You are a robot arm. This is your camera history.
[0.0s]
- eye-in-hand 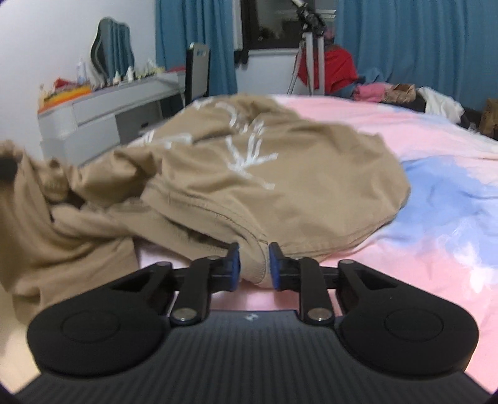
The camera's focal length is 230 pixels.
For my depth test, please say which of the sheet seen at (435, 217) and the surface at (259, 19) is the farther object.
The surface at (259, 19).
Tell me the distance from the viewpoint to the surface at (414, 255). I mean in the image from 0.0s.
~164 millimetres.
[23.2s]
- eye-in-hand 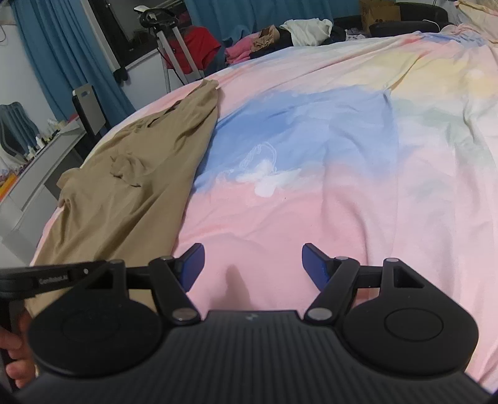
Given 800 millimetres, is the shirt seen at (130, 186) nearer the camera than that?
Yes.
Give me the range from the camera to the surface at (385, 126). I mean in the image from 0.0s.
~418 millimetres.
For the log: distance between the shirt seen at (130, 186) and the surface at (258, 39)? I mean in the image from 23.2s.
~1339 millimetres.
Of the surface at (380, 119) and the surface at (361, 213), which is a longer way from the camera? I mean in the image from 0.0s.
The surface at (380, 119).
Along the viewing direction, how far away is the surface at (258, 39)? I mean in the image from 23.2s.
~1241 millimetres.
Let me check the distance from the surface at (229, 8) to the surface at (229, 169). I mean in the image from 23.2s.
~1570 millimetres.
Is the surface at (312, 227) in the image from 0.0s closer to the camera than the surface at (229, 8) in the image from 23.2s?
Yes.
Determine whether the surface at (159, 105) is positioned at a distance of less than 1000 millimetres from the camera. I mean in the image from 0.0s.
No.
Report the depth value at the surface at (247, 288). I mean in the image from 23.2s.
~181 millimetres.
